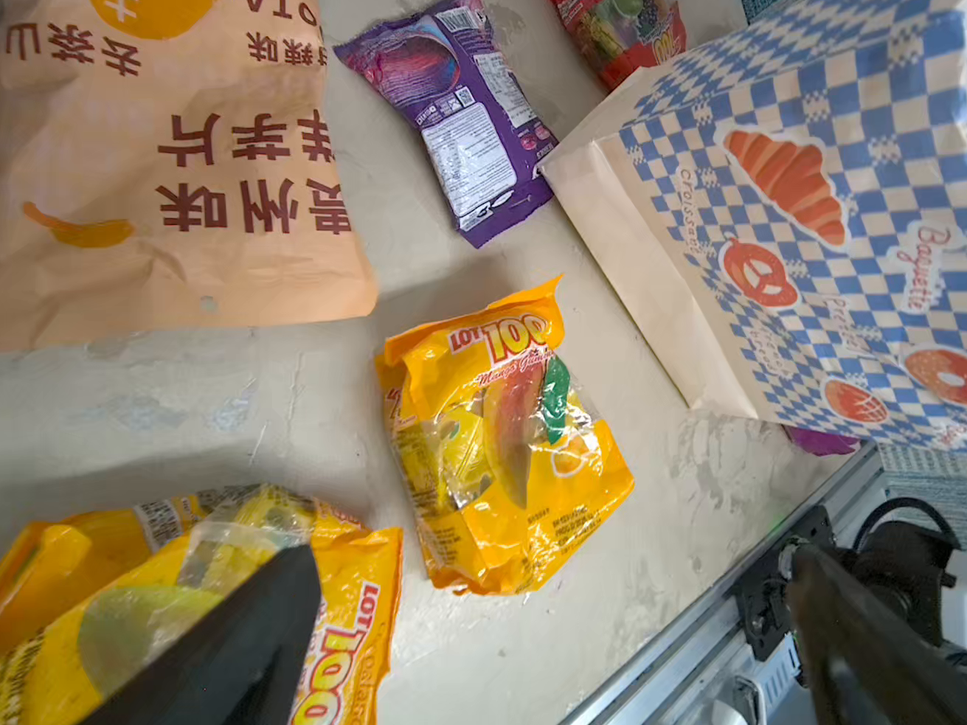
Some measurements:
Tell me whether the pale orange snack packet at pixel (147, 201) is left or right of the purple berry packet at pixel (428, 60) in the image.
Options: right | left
left
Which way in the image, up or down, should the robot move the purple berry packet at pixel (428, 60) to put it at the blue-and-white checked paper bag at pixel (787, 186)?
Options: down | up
down
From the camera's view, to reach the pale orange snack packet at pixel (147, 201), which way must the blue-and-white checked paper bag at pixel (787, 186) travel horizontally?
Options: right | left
left
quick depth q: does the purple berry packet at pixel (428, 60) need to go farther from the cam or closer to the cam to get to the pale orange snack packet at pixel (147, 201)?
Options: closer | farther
closer
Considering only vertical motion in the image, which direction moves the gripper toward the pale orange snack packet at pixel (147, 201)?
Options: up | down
up
